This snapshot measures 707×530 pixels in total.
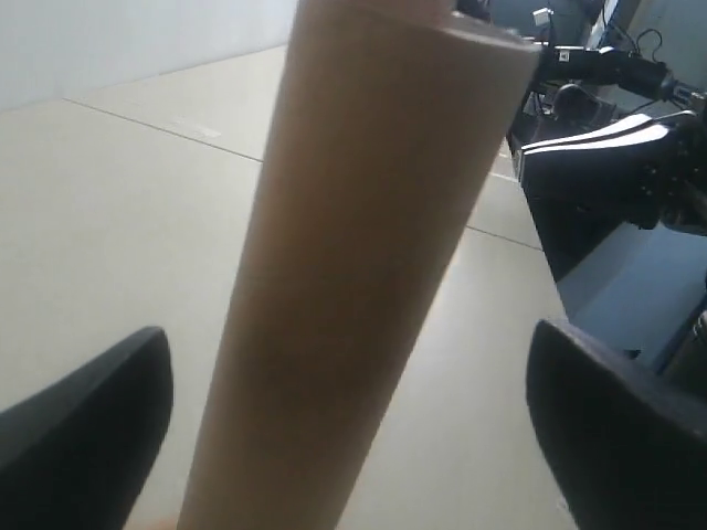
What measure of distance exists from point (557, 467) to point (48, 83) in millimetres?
754

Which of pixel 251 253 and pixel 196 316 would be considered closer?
pixel 251 253

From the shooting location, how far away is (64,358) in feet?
1.122

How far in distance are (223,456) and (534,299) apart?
1.554ft

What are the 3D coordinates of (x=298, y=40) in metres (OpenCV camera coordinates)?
(-0.010, -0.037, 0.102)

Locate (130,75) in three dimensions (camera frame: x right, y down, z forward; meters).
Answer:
(-0.330, -0.247, 0.822)

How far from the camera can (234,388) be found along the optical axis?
0.132 m

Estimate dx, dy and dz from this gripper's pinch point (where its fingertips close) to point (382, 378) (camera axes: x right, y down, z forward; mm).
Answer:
(6, 1, 10)

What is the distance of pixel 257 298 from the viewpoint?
12.1 cm

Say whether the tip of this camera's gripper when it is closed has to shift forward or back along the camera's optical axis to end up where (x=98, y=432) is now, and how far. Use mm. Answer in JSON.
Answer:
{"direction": "back", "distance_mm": 37}

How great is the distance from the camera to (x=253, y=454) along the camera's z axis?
0.446ft

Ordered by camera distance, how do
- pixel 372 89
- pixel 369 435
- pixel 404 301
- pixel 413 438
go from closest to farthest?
pixel 372 89 → pixel 404 301 → pixel 369 435 → pixel 413 438

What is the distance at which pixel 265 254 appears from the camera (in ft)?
0.382

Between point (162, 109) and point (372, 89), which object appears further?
point (162, 109)

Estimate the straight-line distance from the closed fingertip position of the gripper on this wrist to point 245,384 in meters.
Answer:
0.029

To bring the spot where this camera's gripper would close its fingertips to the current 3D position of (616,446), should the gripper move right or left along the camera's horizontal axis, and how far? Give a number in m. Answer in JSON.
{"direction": "right", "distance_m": 0.038}

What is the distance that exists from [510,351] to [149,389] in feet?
1.359

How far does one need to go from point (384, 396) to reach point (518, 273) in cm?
50.1

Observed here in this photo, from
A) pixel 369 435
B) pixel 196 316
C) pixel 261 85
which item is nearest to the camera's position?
pixel 369 435

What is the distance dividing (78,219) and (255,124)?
1.247ft

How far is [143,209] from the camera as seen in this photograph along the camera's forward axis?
0.524 meters

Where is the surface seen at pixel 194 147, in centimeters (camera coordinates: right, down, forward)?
(-19.7, -11.7, 68.6)

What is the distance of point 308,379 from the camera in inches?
4.85

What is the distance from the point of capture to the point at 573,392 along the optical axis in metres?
0.096

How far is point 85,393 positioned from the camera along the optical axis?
8.4cm

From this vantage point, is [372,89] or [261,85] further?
[261,85]

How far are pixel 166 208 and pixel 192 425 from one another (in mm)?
270
